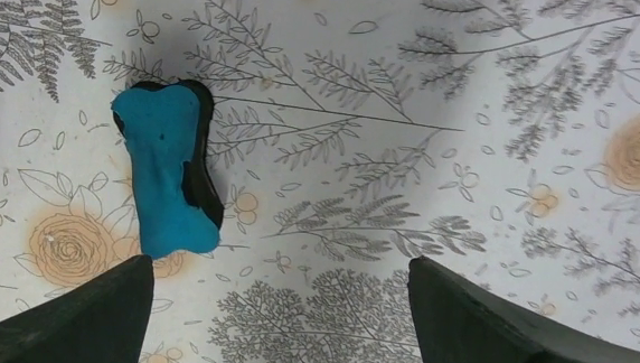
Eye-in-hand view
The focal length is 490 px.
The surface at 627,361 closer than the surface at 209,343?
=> yep
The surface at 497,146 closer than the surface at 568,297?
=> yep
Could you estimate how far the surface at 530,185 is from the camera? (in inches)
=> 9.5 inches
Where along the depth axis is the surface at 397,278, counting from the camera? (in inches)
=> 9.9 inches
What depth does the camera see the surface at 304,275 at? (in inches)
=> 9.6 inches
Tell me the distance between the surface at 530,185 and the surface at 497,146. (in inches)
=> 1.1 inches
